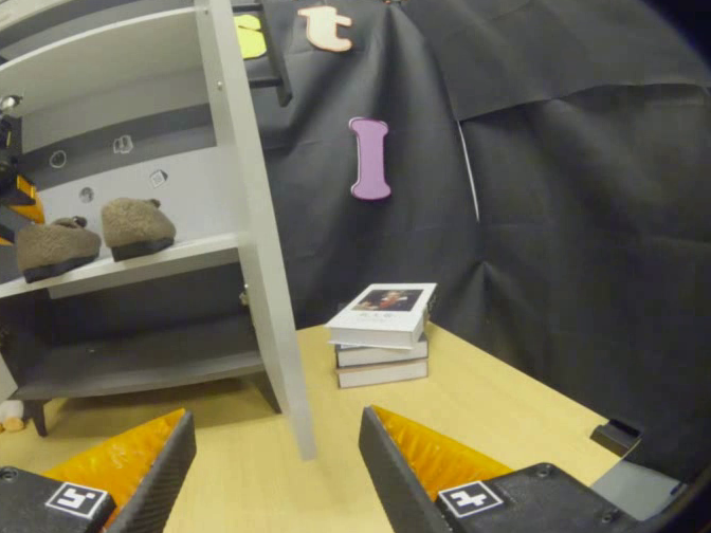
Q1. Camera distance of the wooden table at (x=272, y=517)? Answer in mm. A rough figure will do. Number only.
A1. 288

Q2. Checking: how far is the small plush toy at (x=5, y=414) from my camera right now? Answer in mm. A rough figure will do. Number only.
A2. 334

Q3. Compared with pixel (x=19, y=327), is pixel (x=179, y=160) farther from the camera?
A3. yes

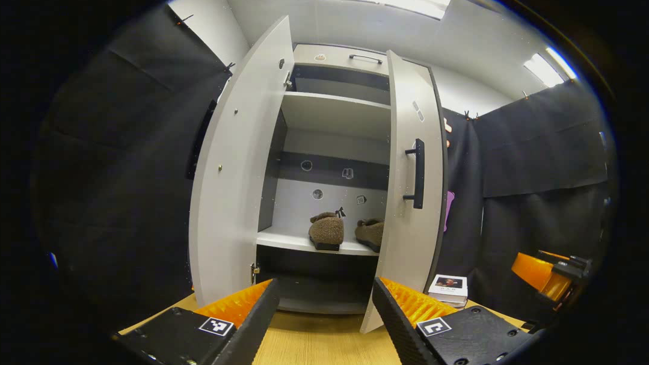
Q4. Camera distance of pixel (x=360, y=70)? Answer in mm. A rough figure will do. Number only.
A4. 511

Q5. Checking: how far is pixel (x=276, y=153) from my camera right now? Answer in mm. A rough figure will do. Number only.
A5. 605

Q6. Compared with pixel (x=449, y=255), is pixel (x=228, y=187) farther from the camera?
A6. no

